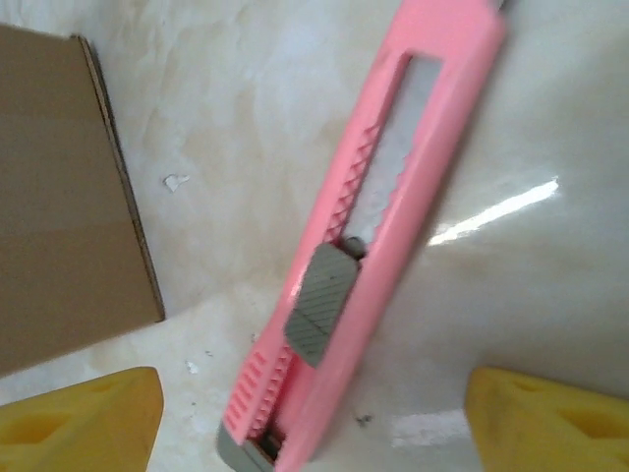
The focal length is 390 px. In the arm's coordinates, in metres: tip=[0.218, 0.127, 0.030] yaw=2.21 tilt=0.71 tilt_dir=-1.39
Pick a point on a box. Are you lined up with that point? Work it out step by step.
Box: at (80, 285)
Where the gripper would land if lowered straight down: (343, 367)
Offset right in the image ≈ -0.111 m
Offset up in the image ≈ 0.008 m
Image right, in the arm's axes = (cos(yaw), sin(yaw)) = (cos(2.21), sin(2.21)) = (-0.597, 0.803)
Image up, in the arm's axes = (-sin(yaw), cos(yaw)) = (-0.803, -0.597)
Move = offset right · image right + offset up · image up = -0.111 · (-0.597, 0.803) + 0.008 · (-0.803, -0.597) = (0.060, -0.094) m
New position = tip + move = (0.218, 0.127) + (0.060, -0.094) = (0.278, 0.033) m
Distance to move = √(0.060² + (-0.094)²) = 0.112 m
Lined up (within 0.02 m)? 0.112 ≥ 0.02, so no
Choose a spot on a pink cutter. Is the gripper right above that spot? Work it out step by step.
Pink cutter: at (437, 53)
Where the gripper would land if lowered straight down: (343, 367)
Offset right in the image ≈ 0.022 m
Offset up in the image ≈ 0.075 m
Image right, in the arm's axes = (cos(yaw), sin(yaw)) = (cos(2.21), sin(2.21)) = (-0.597, 0.803)
Image up, in the arm's axes = (-sin(yaw), cos(yaw)) = (-0.803, -0.597)
Move = offset right · image right + offset up · image up = 0.022 · (-0.597, 0.803) + 0.075 · (-0.803, -0.597) = (-0.073, -0.027) m
New position = tip + move = (0.218, 0.127) + (-0.073, -0.027) = (0.145, 0.100) m
Distance to move = √((-0.073)² + (-0.027)²) = 0.078 m
Lined up (within 0.02 m)? 0.078 ≥ 0.02, so no
